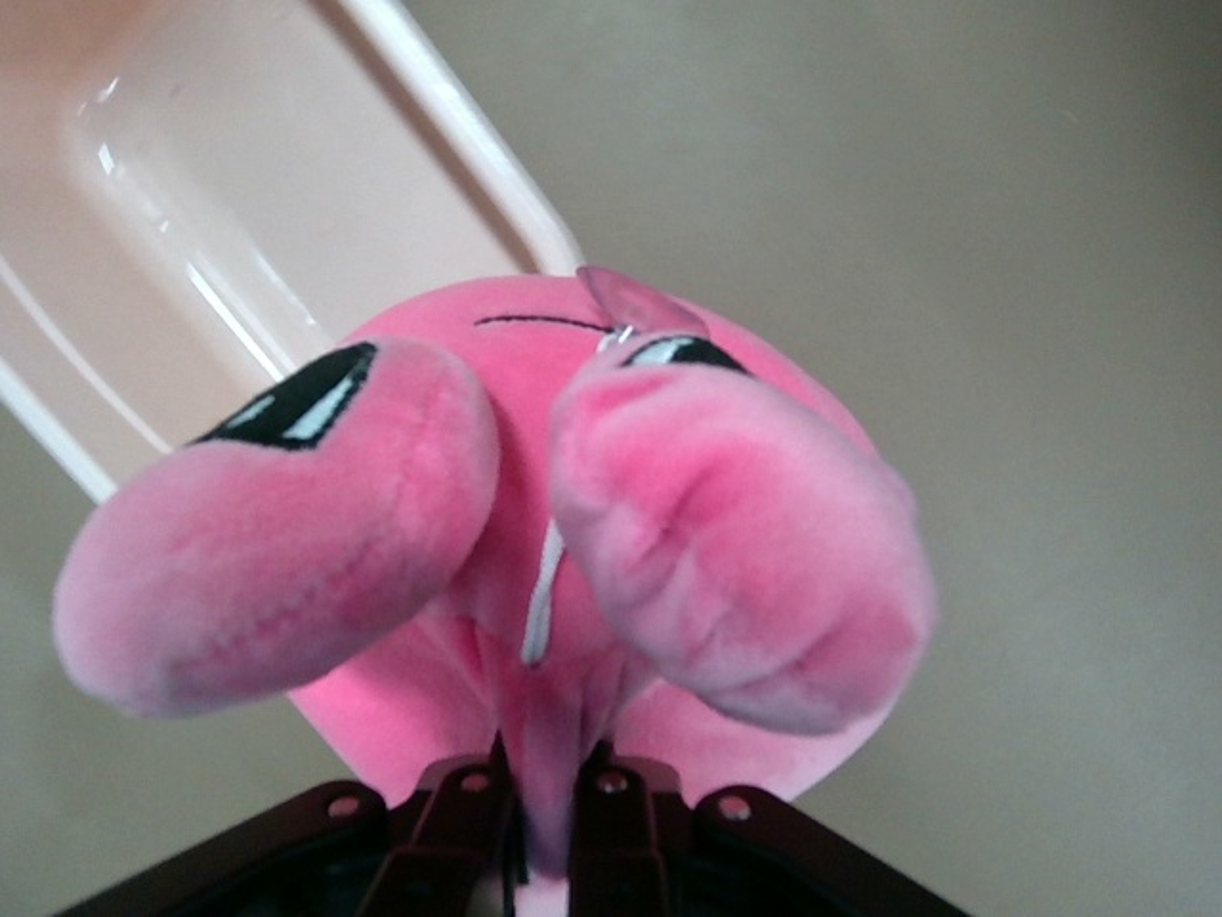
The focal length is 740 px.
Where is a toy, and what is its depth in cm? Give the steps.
Location: (554, 514)
Edges: (212, 429), (897, 697)
Size in pixels = sqrt((897 - 212)^2 + (697 - 429)^2) = 736 px
Physical size: about 10.8 cm
Distance = focal length * physical size / size in pixels = 740 * 10.8 / 736 = 10.9 cm
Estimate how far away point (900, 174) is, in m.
0.407
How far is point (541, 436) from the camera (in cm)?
13.0
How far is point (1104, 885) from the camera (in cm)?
48.7
